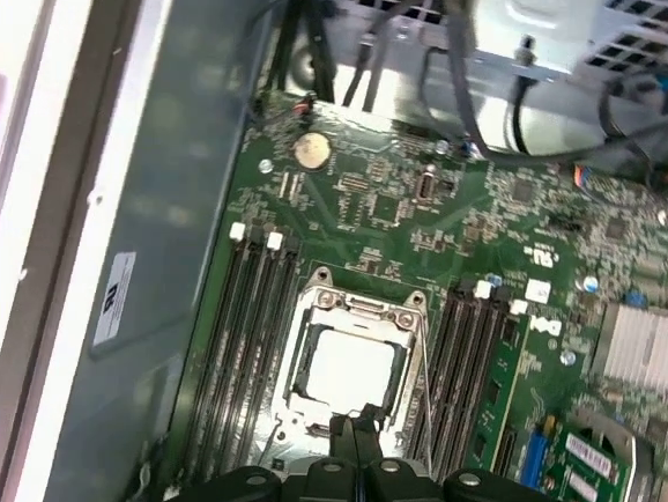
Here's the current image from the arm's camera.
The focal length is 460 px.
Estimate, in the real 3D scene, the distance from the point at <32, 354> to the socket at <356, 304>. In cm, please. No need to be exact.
17 cm or so.
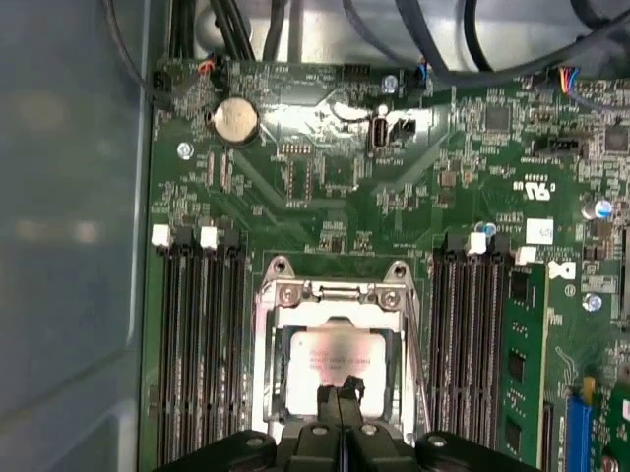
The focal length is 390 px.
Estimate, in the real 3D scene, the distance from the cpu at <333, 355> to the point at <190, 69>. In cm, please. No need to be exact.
15 cm or so.
